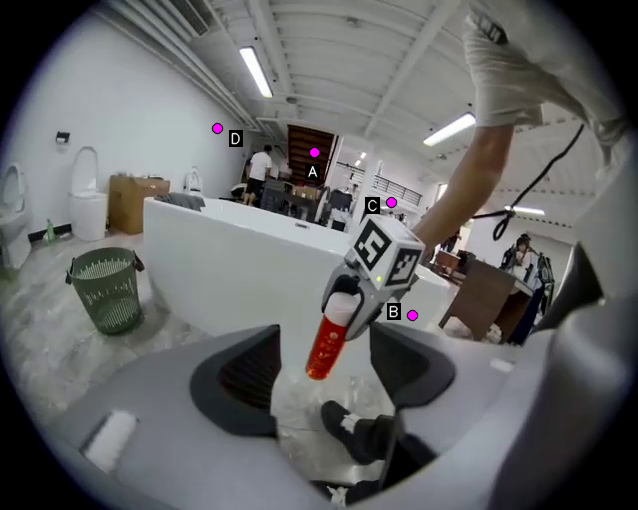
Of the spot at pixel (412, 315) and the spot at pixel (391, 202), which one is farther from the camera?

My answer is the spot at pixel (391, 202).

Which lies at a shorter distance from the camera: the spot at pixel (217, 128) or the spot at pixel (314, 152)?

The spot at pixel (217, 128), I think.

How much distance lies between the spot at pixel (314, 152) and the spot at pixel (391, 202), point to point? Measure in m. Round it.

roughly 5.54 m

